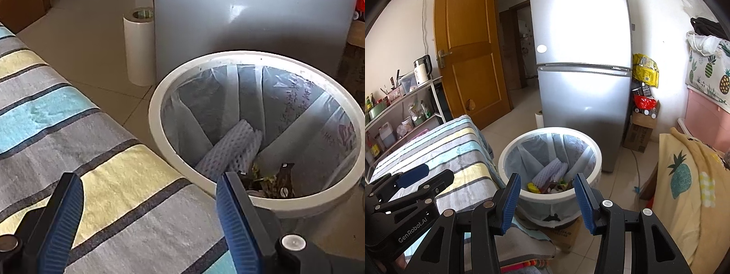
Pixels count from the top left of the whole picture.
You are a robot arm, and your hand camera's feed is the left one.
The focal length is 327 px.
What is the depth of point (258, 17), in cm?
69.5
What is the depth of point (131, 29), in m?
1.03
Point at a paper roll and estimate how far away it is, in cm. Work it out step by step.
Position in the image: (139, 44)
Endpoints: (137, 7), (141, 85)
Size in the image = √((141 - 137)² + (85 - 7)²) = 78 px
True size ≈ 27.3 cm
Distance = focal length · true size / size in the image = 327 · 27.3 / 78 = 114.5 cm
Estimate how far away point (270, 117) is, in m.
0.45
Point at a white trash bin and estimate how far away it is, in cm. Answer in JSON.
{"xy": [261, 64], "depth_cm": 41.8}
